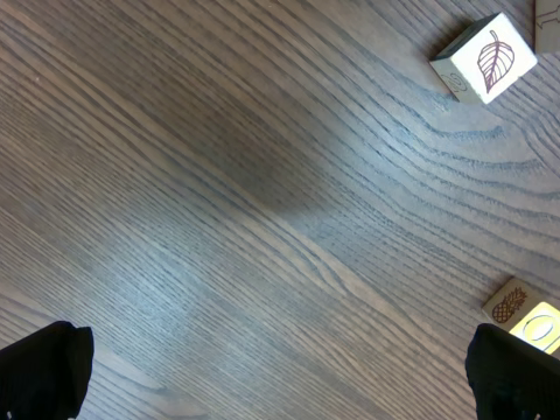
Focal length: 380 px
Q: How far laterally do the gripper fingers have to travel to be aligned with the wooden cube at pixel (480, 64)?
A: Approximately 102 millimeters to the right.
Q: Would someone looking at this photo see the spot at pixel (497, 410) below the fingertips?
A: Yes.
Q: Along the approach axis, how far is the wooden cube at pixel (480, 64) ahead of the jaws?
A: Around 120 millimeters forward.
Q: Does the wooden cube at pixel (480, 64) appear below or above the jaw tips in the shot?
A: In the shot, the wooden cube at pixel (480, 64) is above the jaw tips.
